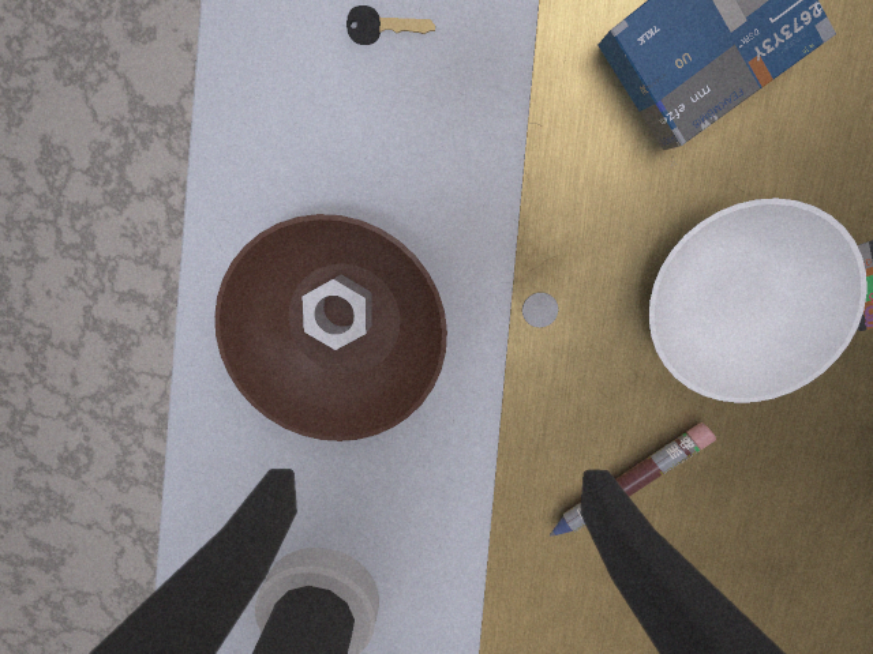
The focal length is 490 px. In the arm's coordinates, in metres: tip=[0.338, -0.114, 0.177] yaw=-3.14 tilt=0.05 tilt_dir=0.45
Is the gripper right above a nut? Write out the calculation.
Nut: pixel (323, 324)
Where the gripper would land: (453, 321)
Offset right in the picture ≈ -0.080 m
Offset up in the picture ≈ 0.001 m
Picture right, in the arm's axes = (cos(yaw), sin(yaw)) = (cos(-3.14), sin(-3.14)) = (-1.000, -0.002)
Picture up, in the arm's axes = (-sin(yaw), cos(yaw)) = (0.002, -1.000)
Move = offset right × picture right + offset up × picture up = -0.080 × (-1.000, -0.002) + 0.001 × (0.002, -1.000) = (0.080, -0.001) m
New position = tip + move = (0.338, -0.114) + (0.080, -0.001) = (0.418, -0.115) m
Distance to move = √(0.080² + (-0.001)²) = 0.080 m
Lined up (within 0.02 m)? 0.080 ≥ 0.02, so no
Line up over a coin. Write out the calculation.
Coin: pixel (540, 309)
Where the gripper would land: (453, 321)
Offset right in the picture ≈ 0.056 m
Offset up in the picture ≈ 0.010 m
Picture right, in the arm's axes = (cos(yaw), sin(yaw)) = (cos(-3.14), sin(-3.14)) = (-1.000, -0.002)
Picture up, in the arm's axes = (-sin(yaw), cos(yaw)) = (0.002, -1.000)
Move = offset right × picture right + offset up × picture up = 0.056 × (-1.000, -0.002) + 0.010 × (0.002, -1.000) = (-0.056, -0.010) m
New position = tip + move = (0.338, -0.114) + (-0.056, -0.010) = (0.282, -0.124) m
Distance to move = √((-0.056)² + (-0.010)²) = 0.057 m
Lined up before the move (within 0.02 m)? 0.057 ≥ 0.02, so no
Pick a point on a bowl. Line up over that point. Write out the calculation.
Bowl: pixel (308, 368)
Where the gripper would land: (453, 321)
Offset right in the picture ≈ -0.095 m
Offset up in the picture ≈ -0.031 m
Picture right, in the arm's axes = (cos(yaw), sin(yaw)) = (cos(-3.14), sin(-3.14)) = (-1.000, -0.002)
Picture up, in the arm's axes = (-sin(yaw), cos(yaw)) = (0.002, -1.000)
Move = offset right × picture right + offset up × picture up = -0.095 × (-1.000, -0.002) + (-0.031) × (0.002, -1.000) = (0.095, 0.031) m
New position = tip + move = (0.338, -0.114) + (0.095, 0.031) = (0.433, -0.083) m
Distance to move = √(0.095² + 0.031²) = 0.100 m
Lined up before the move (within 0.02 m)? 0.100 ≥ 0.02, so no
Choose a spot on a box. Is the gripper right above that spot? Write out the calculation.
Box: pixel (707, 56)
Where the gripper would land: (453, 321)
Offset right in the picture ≈ 0.129 m
Offset up in the picture ≈ 0.149 m
Picture right, in the arm's axes = (cos(yaw), sin(yaw)) = (cos(-3.14), sin(-3.14)) = (-1.000, -0.002)
Picture up, in the arm's axes = (-sin(yaw), cos(yaw)) = (0.002, -1.000)
Move = offset right × picture right + offset up × picture up = 0.129 × (-1.000, -0.002) + 0.149 × (0.002, -1.000) = (-0.129, -0.149) m
New position = tip + move = (0.338, -0.114) + (-0.129, -0.149) = (0.209, -0.263) m
Distance to move = √((-0.129)² + (-0.149)²) = 0.197 m
Lined up (within 0.02 m)? 0.197 ≥ 0.02, so no
